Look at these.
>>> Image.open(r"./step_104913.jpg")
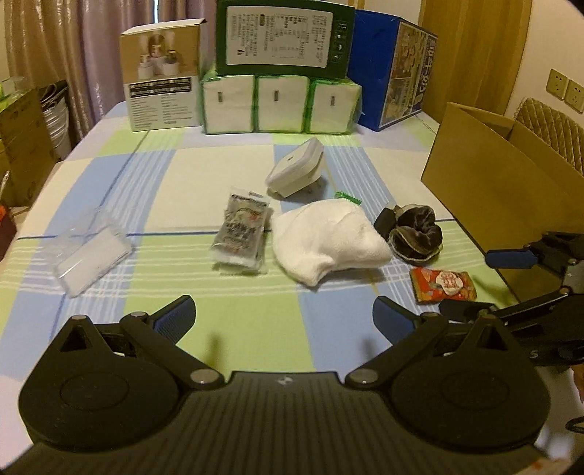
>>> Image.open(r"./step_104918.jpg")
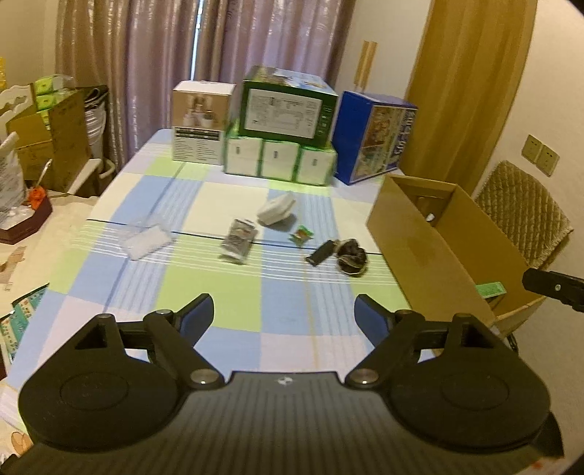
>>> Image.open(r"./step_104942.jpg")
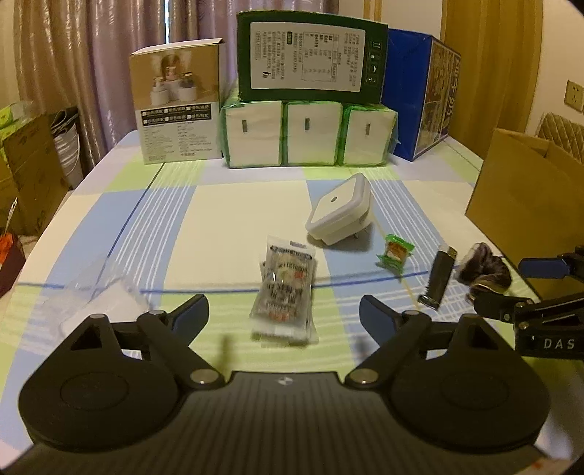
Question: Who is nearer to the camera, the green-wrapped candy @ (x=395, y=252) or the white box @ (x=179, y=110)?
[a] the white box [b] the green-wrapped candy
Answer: b

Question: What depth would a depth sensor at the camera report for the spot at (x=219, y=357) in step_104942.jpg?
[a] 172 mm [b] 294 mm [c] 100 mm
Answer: a

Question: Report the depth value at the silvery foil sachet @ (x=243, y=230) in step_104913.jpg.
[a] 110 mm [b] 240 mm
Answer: b

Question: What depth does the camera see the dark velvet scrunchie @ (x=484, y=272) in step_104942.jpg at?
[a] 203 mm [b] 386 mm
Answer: a

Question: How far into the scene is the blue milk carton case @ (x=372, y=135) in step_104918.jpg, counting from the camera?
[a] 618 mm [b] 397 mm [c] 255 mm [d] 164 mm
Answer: a

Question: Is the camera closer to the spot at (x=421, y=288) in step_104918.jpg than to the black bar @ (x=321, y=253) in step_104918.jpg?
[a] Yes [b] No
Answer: a

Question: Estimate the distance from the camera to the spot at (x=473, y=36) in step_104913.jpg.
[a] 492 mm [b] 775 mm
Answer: a

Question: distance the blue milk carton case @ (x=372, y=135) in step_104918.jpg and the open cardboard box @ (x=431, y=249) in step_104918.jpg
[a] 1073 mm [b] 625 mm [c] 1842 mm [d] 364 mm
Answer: d

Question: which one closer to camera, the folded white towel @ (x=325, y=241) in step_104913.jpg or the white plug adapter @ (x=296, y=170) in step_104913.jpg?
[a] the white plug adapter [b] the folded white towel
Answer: b

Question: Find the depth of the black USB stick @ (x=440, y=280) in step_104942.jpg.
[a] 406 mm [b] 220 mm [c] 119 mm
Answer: b

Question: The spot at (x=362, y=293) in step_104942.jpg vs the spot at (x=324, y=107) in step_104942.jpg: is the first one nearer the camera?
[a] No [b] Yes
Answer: b

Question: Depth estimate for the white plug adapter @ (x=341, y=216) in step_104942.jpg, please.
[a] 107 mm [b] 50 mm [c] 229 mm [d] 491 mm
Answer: c

